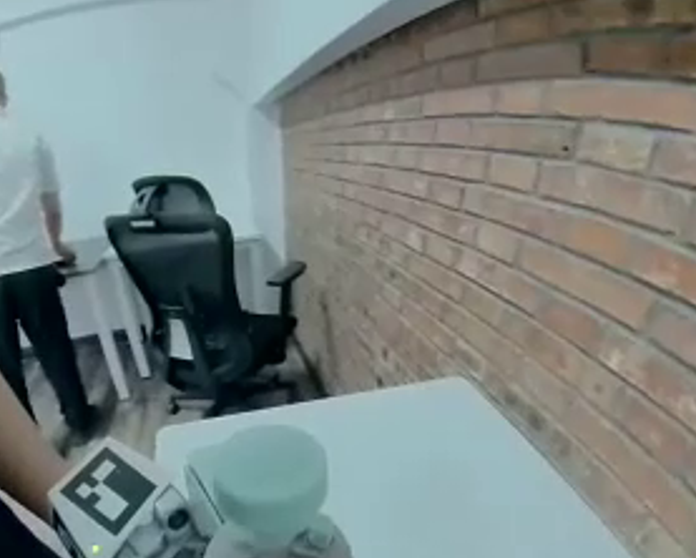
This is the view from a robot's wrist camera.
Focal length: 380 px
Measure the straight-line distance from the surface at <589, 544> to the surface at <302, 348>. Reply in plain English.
Around 1928mm, point to point.
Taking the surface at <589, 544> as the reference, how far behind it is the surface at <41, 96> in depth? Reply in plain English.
1449mm behind.
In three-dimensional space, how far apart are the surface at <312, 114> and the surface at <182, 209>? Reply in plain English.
It comes to 777mm.
